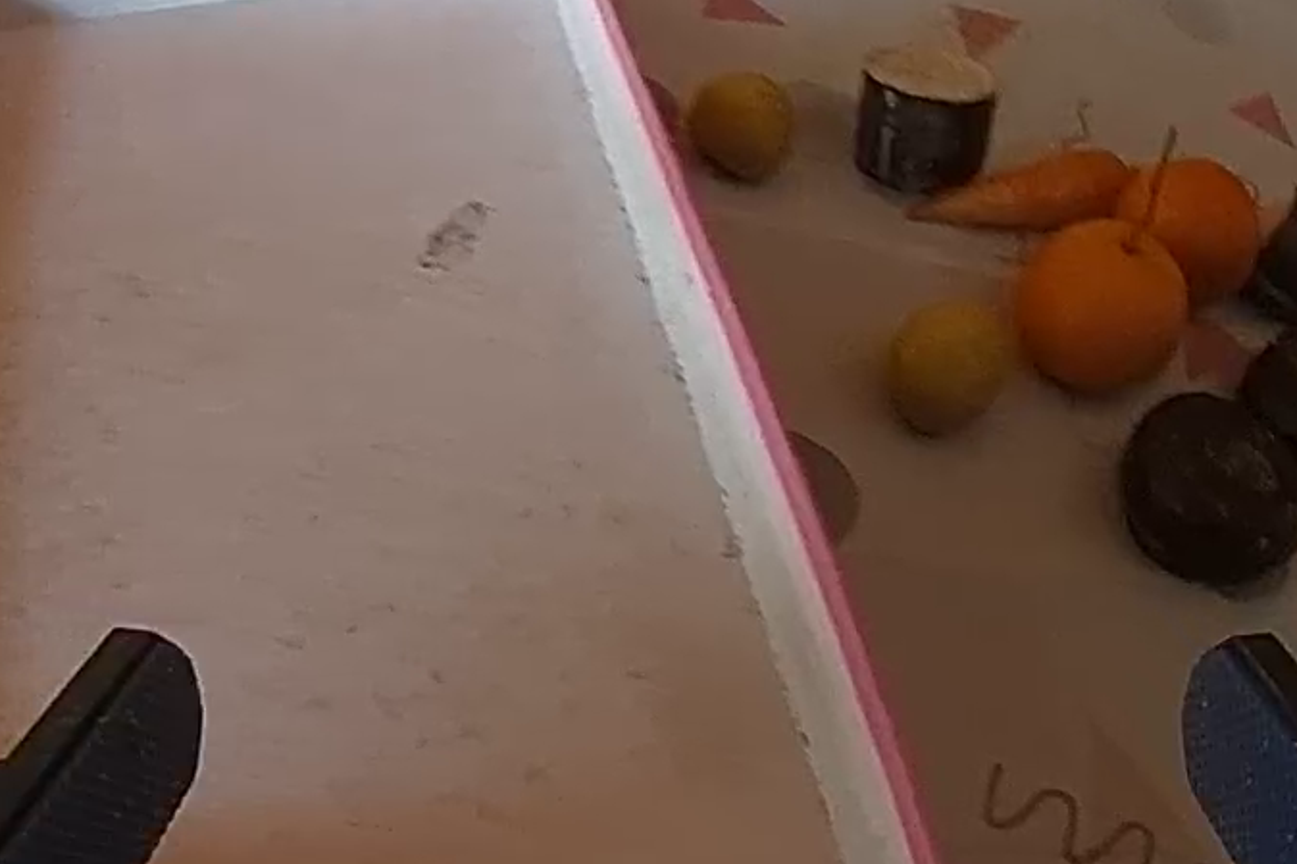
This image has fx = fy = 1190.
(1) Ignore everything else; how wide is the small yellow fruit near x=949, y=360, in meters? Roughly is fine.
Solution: 0.03 meters
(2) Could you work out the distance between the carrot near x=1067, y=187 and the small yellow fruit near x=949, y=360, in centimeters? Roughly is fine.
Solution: 8 centimeters
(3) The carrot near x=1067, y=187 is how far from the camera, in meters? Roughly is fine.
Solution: 0.30 meters
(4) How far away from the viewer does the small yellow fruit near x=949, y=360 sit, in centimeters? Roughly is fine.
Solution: 24 centimeters
